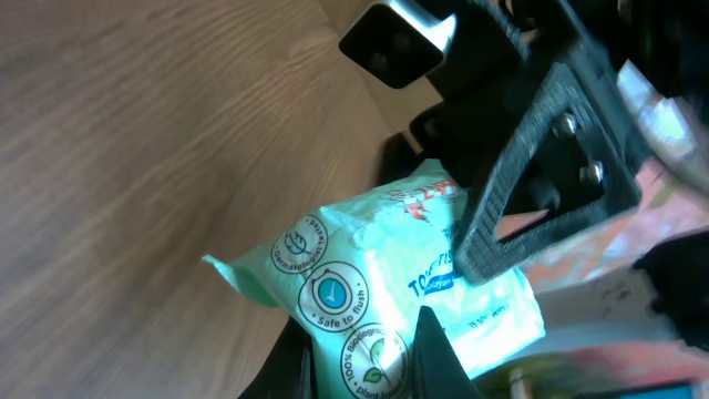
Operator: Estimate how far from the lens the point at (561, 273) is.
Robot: 109.3 cm from the camera.
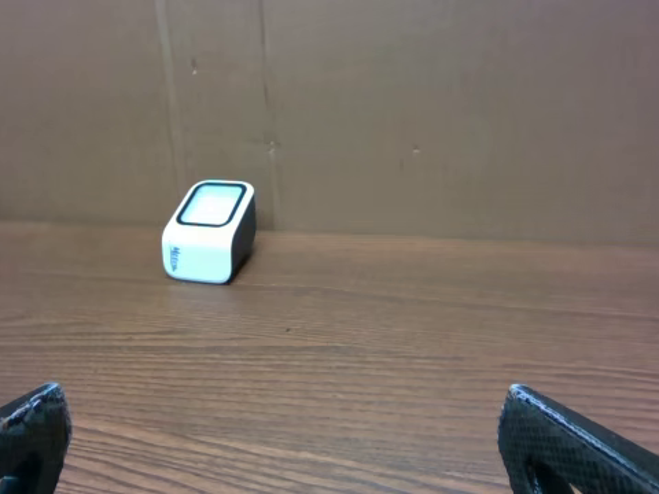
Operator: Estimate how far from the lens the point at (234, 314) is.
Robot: 45.5 cm from the camera.
